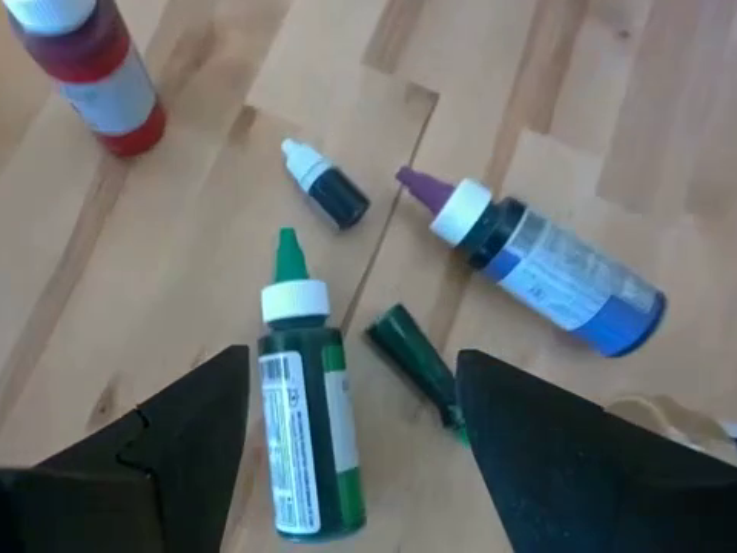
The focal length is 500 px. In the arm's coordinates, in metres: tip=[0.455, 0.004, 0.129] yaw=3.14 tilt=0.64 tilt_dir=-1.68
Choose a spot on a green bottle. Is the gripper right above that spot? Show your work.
Green bottle: at (306, 415)
Spot straight below the gripper: (322, 393)
Gap right in the image ≈ -0.006 m
Gap up in the image ≈ -0.008 m
Image right, in the arm's axes = (cos(yaw), sin(yaw)) = (cos(3.14), sin(3.14)) = (-1.000, 0.002)
Image up, in the arm's axes = (-sin(yaw), cos(yaw)) = (-0.002, -1.000)
Move = gap right * image right + gap up * image up = -0.006 * (-1.000, 0.002) + (-0.008) * (-0.002, -1.000) = (0.006, 0.008) m
Target = tip + move = (0.455, 0.004) + (0.006, 0.008) = (0.461, 0.012) m
Length of the move = sqrt(0.006^2 + 0.008^2) = 0.010 m
Lined up (within 0.02 m)? 0.010 < 0.02, so yes
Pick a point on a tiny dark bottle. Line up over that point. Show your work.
Tiny dark bottle: at (329, 185)
Spot straight below the gripper: (322, 393)
Gap right in the image ≈ 0.005 m
Gap up in the image ≈ 0.089 m
Image right, in the arm's axes = (cos(yaw), sin(yaw)) = (cos(3.14), sin(3.14)) = (-1.000, 0.002)
Image up, in the arm's axes = (-sin(yaw), cos(yaw)) = (-0.002, -1.000)
Move = gap right * image right + gap up * image up = 0.005 * (-1.000, 0.002) + 0.089 * (-0.002, -1.000) = (-0.005, -0.089) m
Target = tip + move = (0.455, 0.004) + (-0.005, -0.089) = (0.450, -0.085) m
Length of the move = sqrt((-0.005)^2 + (-0.089)^2) = 0.089 m
Lined up to begin with (within 0.02 m)? 0.089 >= 0.02, so no
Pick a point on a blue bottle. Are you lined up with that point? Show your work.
Blue bottle: at (551, 268)
Spot straight below the gripper: (322, 393)
Gap right in the image ≈ 0.092 m
Gap up in the image ≈ 0.048 m
Image right, in the arm's axes = (cos(yaw), sin(yaw)) = (cos(3.14), sin(3.14)) = (-1.000, 0.002)
Image up, in the arm's axes = (-sin(yaw), cos(yaw)) = (-0.002, -1.000)
Move = gap right * image right + gap up * image up = 0.092 * (-1.000, 0.002) + 0.048 * (-0.002, -1.000) = (-0.092, -0.048) m
Target = tip + move = (0.455, 0.004) + (-0.092, -0.048) = (0.363, -0.044) m
Length of the move = sqrt((-0.092)^2 + (-0.048)^2) = 0.104 m
Lined up (within 0.02 m)? 0.104 >= 0.02, so no
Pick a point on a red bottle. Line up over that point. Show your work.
Red bottle: at (99, 69)
Spot straight below the gripper: (322, 393)
Gap right in the image ≈ -0.081 m
Gap up in the image ≈ 0.107 m
Image right, in the arm's axes = (cos(yaw), sin(yaw)) = (cos(3.14), sin(3.14)) = (-1.000, 0.002)
Image up, in the arm's axes = (-sin(yaw), cos(yaw)) = (-0.002, -1.000)
Move = gap right * image right + gap up * image up = -0.081 * (-1.000, 0.002) + 0.107 * (-0.002, -1.000) = (0.081, -0.107) m
Target = tip + move = (0.455, 0.004) + (0.081, -0.107) = (0.536, -0.103) m
Length of the move = sqrt(0.081^2 + (-0.107)^2) = 0.134 m
Lined up to begin with (within 0.02 m)? 0.134 >= 0.02, so no
